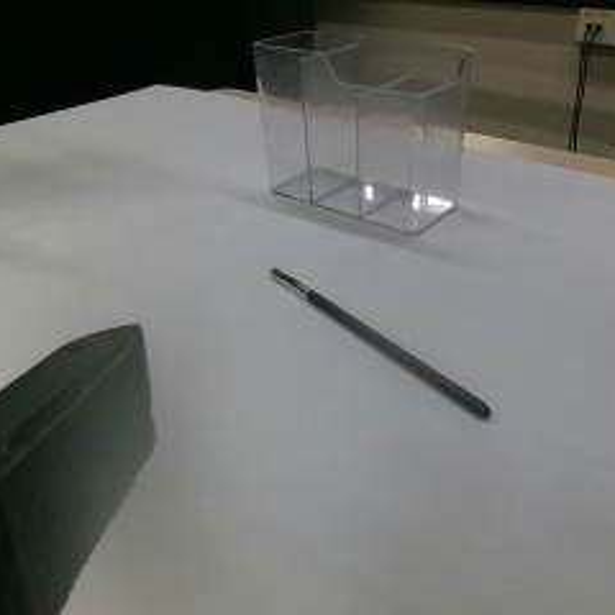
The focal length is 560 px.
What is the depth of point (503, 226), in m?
0.35
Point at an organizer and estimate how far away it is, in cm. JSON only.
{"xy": [362, 96], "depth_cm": 31.4}
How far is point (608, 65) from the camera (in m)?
1.33
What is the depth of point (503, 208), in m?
0.37
